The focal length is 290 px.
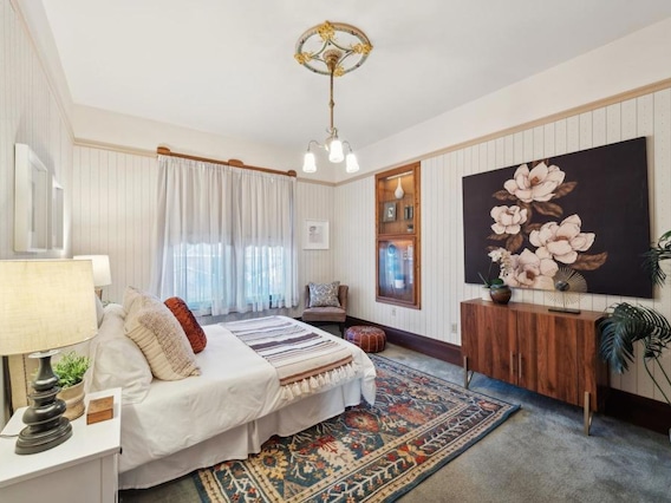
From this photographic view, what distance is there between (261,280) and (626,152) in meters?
4.05

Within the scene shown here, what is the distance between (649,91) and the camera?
234 cm

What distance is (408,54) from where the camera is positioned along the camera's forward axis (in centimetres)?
249

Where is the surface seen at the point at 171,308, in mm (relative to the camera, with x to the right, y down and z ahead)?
(-1273, 444, 2210)

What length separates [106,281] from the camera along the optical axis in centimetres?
281

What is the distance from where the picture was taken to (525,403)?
8.71ft

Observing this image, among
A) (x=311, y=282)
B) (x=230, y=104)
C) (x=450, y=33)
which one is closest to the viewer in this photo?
(x=450, y=33)

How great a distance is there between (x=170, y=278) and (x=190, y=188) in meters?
1.18

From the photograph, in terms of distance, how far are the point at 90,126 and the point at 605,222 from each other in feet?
16.8

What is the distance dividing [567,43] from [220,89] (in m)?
3.04

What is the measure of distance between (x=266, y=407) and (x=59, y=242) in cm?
203

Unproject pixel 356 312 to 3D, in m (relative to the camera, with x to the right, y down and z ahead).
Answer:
(0.32, 1.00, 4.87)

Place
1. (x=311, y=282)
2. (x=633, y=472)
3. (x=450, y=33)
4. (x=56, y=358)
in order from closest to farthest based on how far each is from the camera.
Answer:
1. (x=56, y=358)
2. (x=633, y=472)
3. (x=450, y=33)
4. (x=311, y=282)

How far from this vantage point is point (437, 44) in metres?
2.38

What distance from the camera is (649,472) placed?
1.87 m

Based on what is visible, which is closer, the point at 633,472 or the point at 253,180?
the point at 633,472

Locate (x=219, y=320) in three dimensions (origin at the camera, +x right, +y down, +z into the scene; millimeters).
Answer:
(-1617, 952, 3968)

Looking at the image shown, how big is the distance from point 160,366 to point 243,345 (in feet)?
2.44

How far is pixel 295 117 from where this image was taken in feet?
11.7

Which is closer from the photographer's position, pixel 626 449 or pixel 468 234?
pixel 626 449

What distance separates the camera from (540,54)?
2.58 meters

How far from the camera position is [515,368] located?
8.55ft
